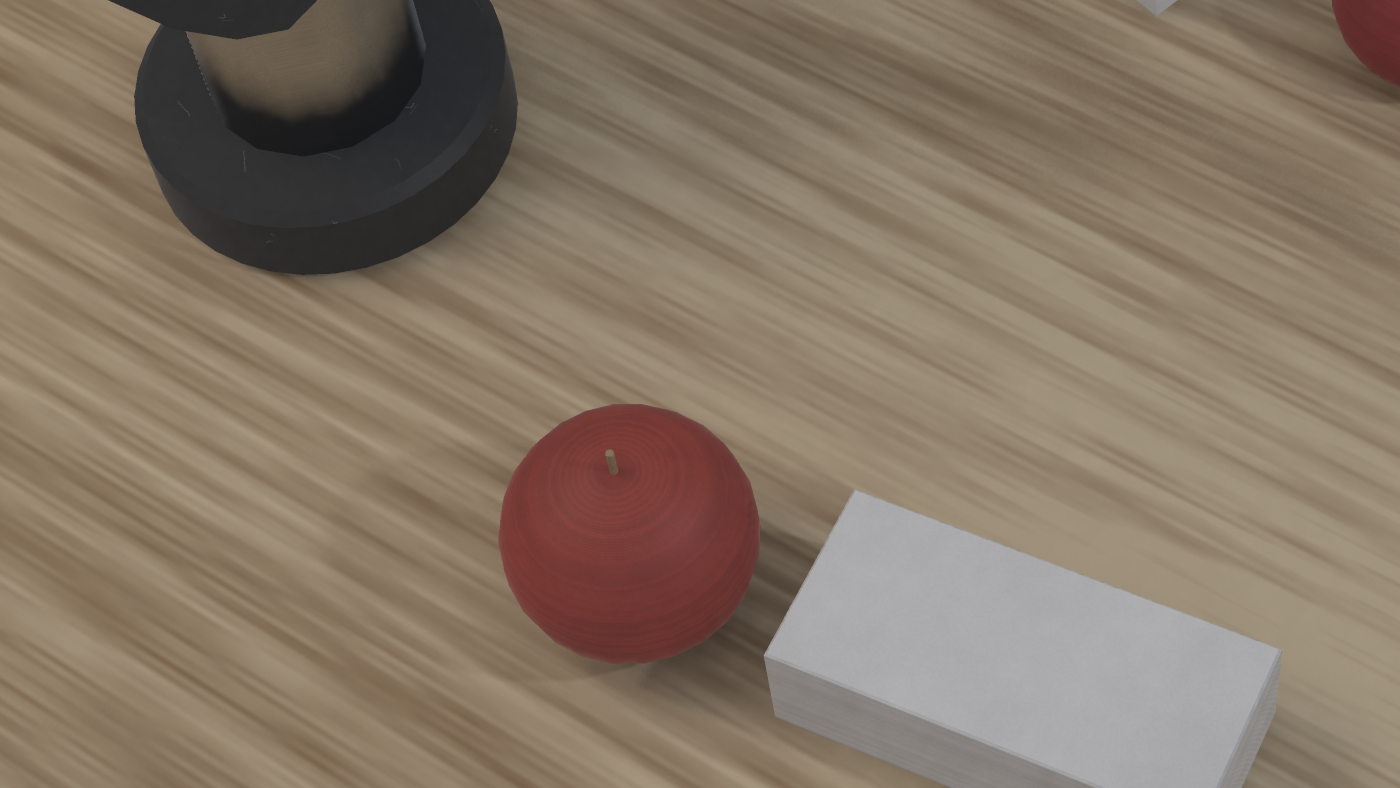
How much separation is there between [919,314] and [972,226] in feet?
0.13

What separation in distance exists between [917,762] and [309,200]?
0.28 meters

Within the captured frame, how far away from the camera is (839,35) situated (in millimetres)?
1095

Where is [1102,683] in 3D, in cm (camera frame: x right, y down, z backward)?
(11.6, 8.3, -90.1)

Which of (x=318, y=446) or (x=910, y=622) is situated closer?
(x=910, y=622)

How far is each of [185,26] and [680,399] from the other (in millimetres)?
198

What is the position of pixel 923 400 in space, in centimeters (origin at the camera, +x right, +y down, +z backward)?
(7.2, 0.2, -100.9)

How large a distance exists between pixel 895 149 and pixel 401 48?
0.560 feet

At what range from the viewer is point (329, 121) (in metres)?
1.03

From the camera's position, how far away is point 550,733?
3.143ft

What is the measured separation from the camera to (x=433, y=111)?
41.36 inches

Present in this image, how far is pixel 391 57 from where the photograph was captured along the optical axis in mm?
1032

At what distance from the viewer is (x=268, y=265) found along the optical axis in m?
1.06

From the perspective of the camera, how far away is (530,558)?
0.92 m

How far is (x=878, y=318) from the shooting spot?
1.03m

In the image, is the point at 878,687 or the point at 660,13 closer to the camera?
the point at 878,687

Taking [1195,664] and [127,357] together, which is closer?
[1195,664]
